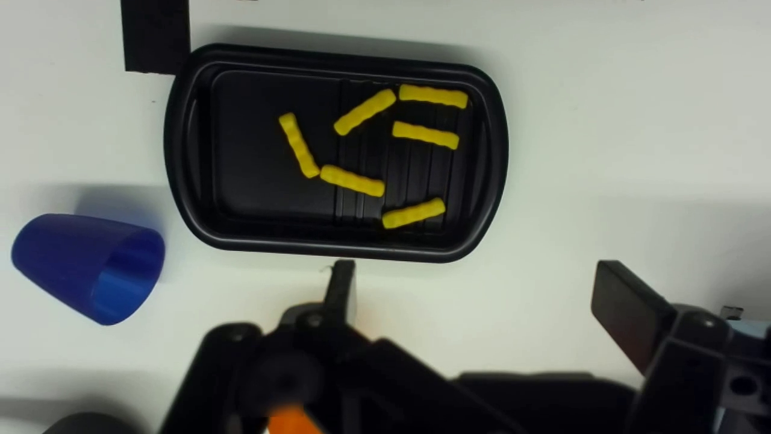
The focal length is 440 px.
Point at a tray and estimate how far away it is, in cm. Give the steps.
Position in the image: (259, 151)
Endpoints: (164, 141), (507, 170)
Size in pixels = √((507 − 164)² + (170 − 141)²) = 344 px
Physical size ≈ 26.2 cm
Distance from the camera = focal length × physical size ÷ size in pixels = 440 × 26.2 ÷ 344 = 33.5 cm
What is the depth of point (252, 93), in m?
0.350
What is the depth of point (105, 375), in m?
0.409
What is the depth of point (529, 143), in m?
0.367
